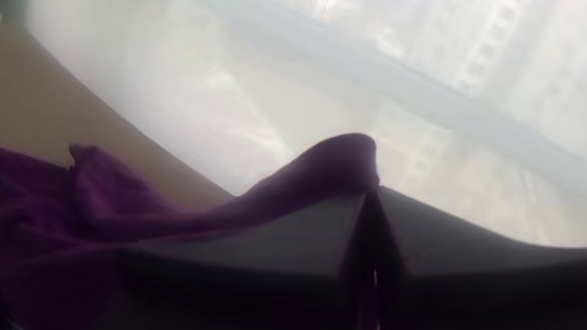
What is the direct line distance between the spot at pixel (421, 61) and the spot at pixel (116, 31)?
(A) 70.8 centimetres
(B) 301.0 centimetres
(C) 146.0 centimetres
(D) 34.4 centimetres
A
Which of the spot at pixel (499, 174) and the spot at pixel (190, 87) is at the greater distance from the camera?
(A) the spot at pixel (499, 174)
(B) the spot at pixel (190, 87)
B
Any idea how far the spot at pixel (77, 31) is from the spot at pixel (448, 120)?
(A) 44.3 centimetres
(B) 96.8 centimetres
B
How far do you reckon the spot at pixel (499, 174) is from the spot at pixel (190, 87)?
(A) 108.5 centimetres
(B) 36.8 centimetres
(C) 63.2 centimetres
C
